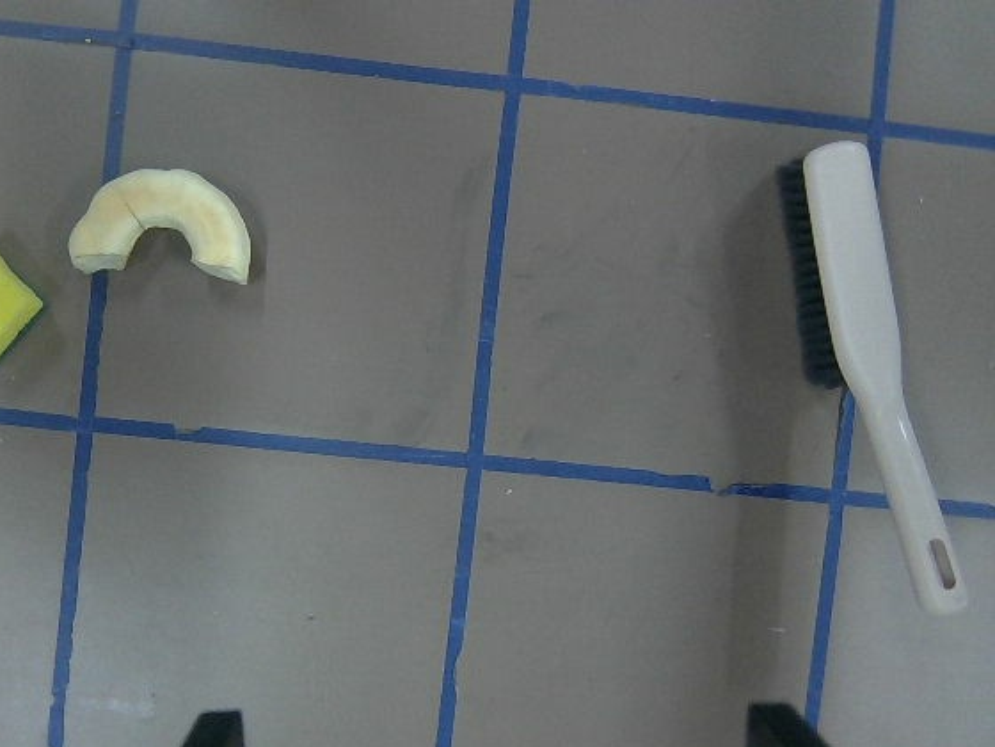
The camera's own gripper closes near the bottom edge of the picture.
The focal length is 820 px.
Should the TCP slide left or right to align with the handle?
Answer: right
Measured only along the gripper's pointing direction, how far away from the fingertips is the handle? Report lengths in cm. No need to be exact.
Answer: 31 centimetres
